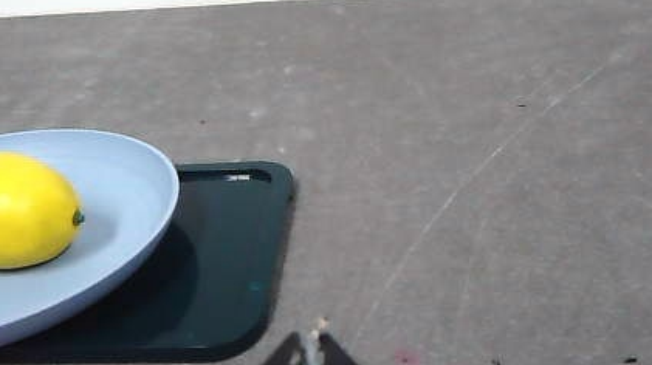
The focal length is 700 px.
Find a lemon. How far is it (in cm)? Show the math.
Pixel: (2, 209)
Endpoints: (3, 152), (3, 268)
Size in pixels = 268 − 152 = 116 px
Real size ≈ 5.6 cm
Depth = focal length × real size ÷ size in pixels = 700 × 5.6 ÷ 116 = 33.8 cm
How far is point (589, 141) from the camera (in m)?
0.430
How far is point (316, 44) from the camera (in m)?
0.612
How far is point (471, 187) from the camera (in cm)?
39.7
